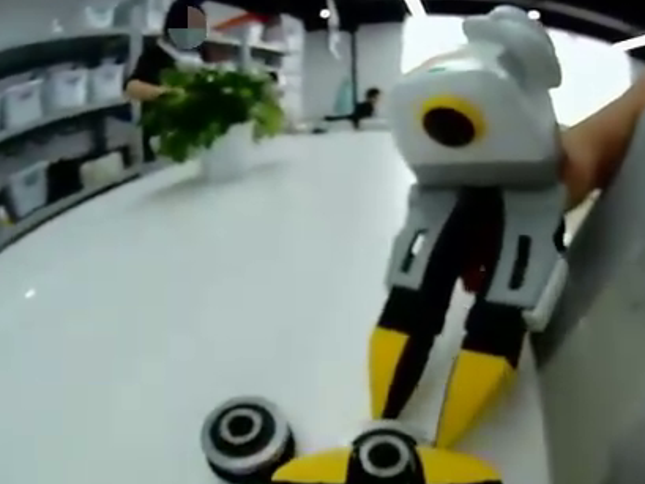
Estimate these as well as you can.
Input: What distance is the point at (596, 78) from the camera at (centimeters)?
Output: About 326 centimeters.
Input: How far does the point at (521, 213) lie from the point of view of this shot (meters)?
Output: The depth is 0.13 meters.
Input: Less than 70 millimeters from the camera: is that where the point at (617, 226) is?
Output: No
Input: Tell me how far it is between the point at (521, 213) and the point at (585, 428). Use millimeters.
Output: Straight line: 121 millimeters.
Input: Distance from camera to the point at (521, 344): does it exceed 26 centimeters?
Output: No
